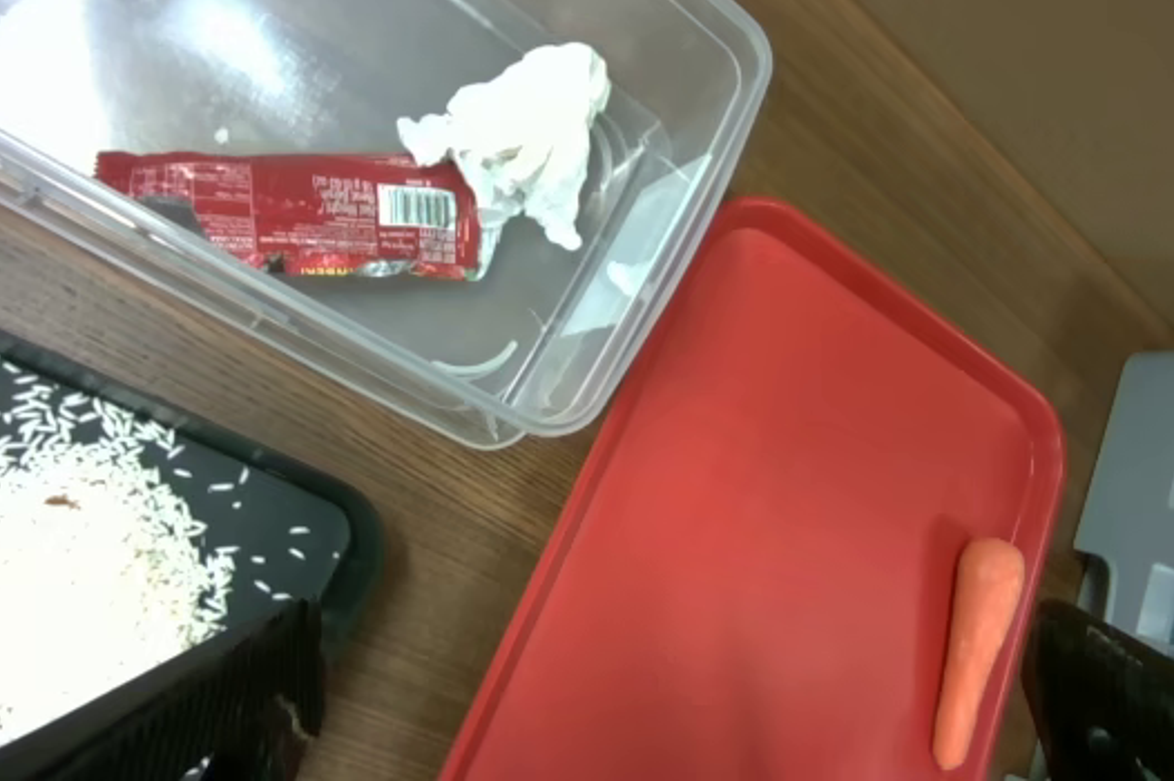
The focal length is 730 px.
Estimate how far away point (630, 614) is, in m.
0.35
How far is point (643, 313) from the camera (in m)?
0.25
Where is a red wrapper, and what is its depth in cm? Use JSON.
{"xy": [302, 208], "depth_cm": 27.5}
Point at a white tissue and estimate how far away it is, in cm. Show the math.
Pixel: (525, 135)
Edges: (491, 80), (579, 248)
Apparent size = sqrt((579 - 491)**2 + (248 - 80)**2) = 190 px
True size ~ 8.0 cm
Depth = focal length * true size / apparent size = 730 * 8.0 / 190 = 30.7 cm
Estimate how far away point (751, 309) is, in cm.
39.2
